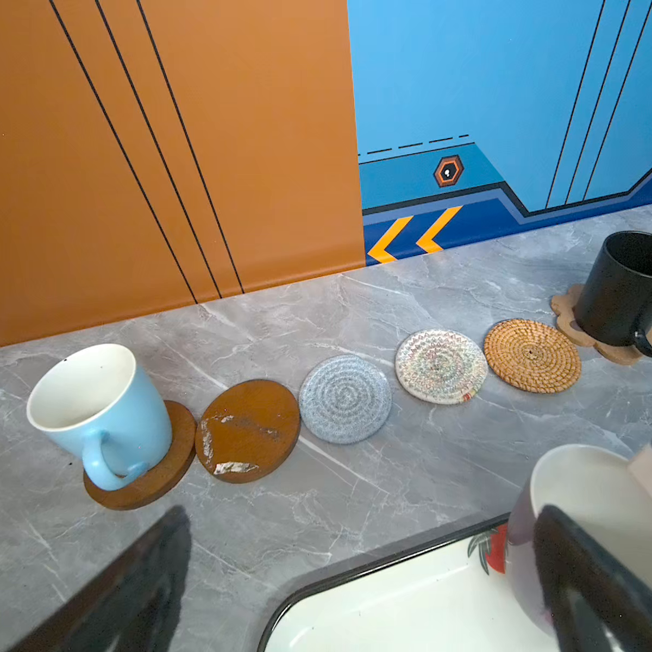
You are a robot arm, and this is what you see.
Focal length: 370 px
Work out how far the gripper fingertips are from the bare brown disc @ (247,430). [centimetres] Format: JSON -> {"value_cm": 31.9}
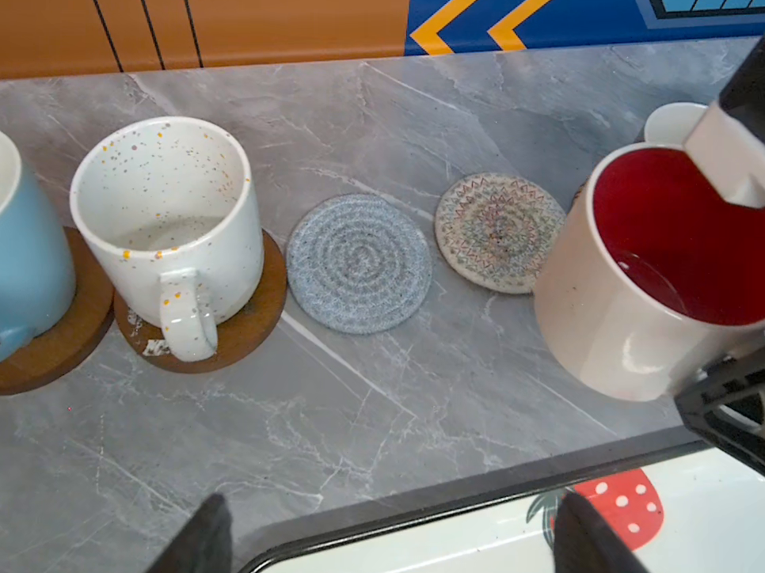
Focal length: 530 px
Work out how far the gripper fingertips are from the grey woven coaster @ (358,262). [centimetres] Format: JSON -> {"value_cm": 28.7}
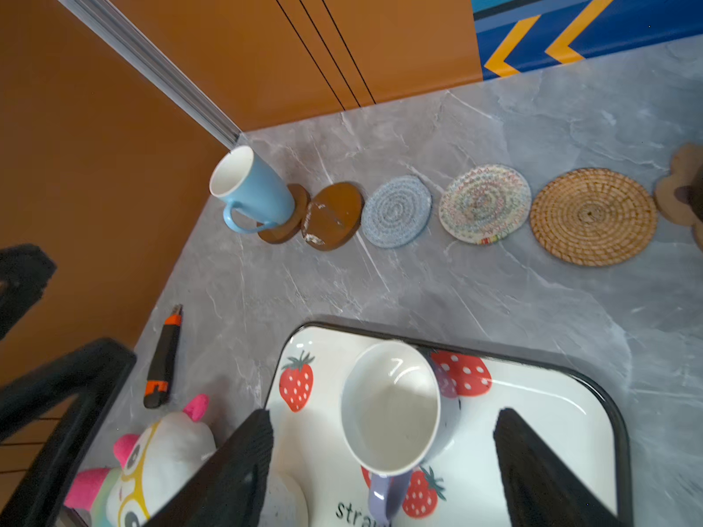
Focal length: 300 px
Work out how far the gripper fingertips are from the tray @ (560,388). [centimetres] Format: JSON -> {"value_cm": 22.3}
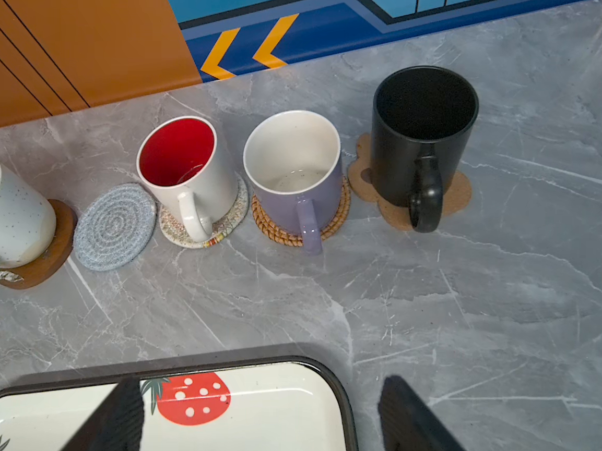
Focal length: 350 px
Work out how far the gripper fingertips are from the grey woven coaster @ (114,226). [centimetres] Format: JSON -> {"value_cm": 37.2}
